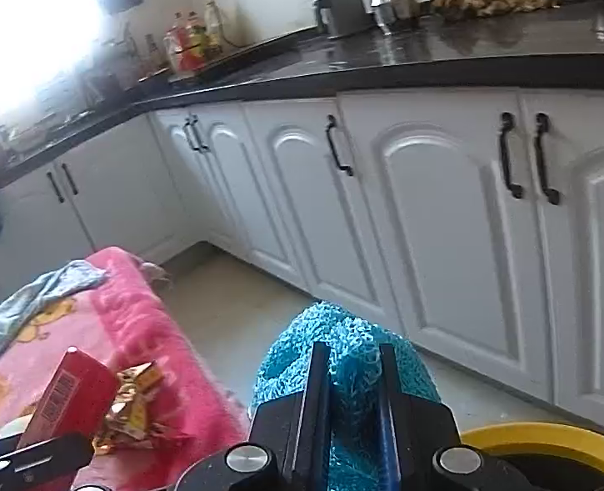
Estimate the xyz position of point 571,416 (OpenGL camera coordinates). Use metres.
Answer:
(0.513, -0.337, -0.852)

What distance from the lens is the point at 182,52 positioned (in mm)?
2089

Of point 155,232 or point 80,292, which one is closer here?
point 80,292

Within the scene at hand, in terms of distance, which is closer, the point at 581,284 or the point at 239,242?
the point at 581,284

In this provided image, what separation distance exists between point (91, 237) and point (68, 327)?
1.257 meters

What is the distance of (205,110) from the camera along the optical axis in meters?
1.462

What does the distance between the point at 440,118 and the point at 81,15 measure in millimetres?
2116

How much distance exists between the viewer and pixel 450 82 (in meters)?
0.660

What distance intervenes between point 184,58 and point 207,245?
2.694ft

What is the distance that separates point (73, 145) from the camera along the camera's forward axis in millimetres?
1794

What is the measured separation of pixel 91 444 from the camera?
0.746 ft

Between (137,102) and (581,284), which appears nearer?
(581,284)

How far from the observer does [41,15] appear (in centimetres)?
202.2

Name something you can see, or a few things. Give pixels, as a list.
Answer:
- blue mesh cloth [356,436]

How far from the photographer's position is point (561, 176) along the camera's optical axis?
596 millimetres

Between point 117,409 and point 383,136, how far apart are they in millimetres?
631

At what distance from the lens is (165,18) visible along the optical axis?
7.633 feet

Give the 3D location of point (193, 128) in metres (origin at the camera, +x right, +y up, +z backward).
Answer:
(-0.350, 0.369, -1.581)
